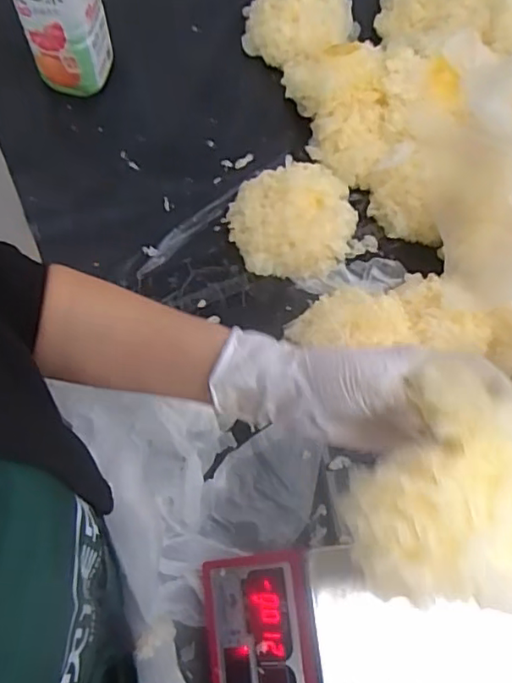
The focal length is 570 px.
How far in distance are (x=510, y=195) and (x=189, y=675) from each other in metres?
0.535

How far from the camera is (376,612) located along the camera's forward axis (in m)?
0.429

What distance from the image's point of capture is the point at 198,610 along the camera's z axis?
50.5 cm

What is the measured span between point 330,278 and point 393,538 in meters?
0.396

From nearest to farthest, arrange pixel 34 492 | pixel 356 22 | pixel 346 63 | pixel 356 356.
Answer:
pixel 34 492, pixel 356 356, pixel 346 63, pixel 356 22

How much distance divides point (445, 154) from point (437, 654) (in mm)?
493

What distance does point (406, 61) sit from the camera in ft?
2.248

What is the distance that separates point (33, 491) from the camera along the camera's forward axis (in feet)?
0.877

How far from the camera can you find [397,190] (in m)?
0.656

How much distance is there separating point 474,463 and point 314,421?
3.92 inches

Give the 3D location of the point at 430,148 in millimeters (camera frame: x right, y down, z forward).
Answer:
(186, -202, 659)

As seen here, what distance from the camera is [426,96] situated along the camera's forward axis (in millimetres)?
686

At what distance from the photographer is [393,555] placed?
289 millimetres

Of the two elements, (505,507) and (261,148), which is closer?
(505,507)

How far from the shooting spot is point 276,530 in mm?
537

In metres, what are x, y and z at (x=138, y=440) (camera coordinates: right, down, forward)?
(-0.111, 0.095, 0.531)

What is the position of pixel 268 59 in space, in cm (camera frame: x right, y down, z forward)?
(1.4, -34.4, 76.8)

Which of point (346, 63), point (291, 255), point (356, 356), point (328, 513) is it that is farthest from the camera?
point (346, 63)

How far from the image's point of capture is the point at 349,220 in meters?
0.642

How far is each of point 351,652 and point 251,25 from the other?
2.385ft

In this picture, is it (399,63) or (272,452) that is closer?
(272,452)

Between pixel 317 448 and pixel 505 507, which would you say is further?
pixel 317 448

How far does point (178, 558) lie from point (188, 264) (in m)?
0.320
